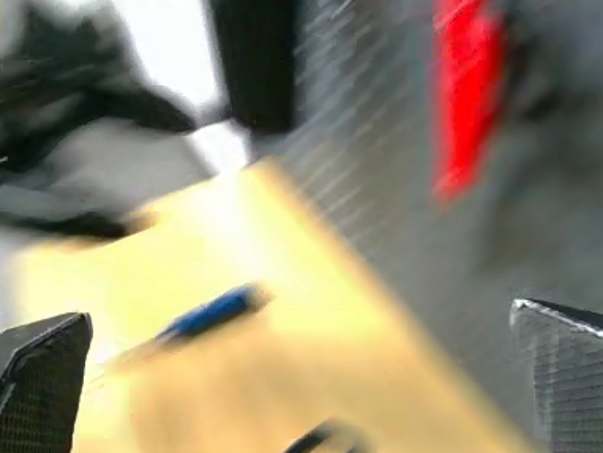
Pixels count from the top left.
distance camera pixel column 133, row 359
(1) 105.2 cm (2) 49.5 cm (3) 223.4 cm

(2) 49.5 cm

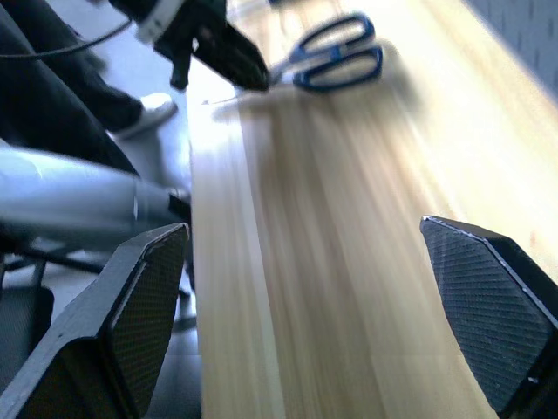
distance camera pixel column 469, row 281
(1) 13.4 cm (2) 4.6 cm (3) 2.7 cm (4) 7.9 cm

(4) 7.9 cm

